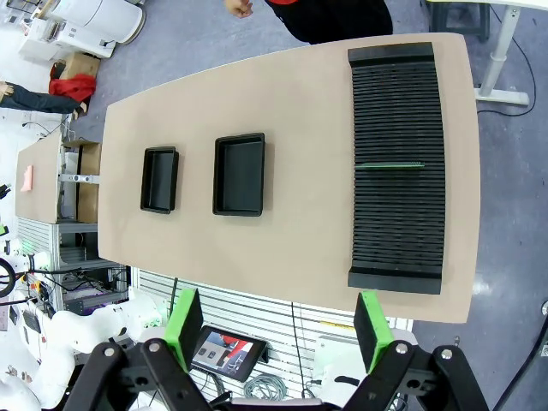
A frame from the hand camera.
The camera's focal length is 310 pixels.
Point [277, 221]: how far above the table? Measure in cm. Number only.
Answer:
0.0
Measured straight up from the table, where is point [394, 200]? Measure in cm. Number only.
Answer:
2.2
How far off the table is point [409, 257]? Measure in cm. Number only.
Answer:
2.3
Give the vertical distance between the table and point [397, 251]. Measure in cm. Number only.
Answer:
2.3
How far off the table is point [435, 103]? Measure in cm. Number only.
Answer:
2.2
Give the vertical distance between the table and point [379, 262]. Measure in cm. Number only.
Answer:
2.4
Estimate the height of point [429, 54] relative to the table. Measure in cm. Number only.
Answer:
4.6
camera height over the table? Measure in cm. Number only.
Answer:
61.6
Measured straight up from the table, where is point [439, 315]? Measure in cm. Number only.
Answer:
0.0
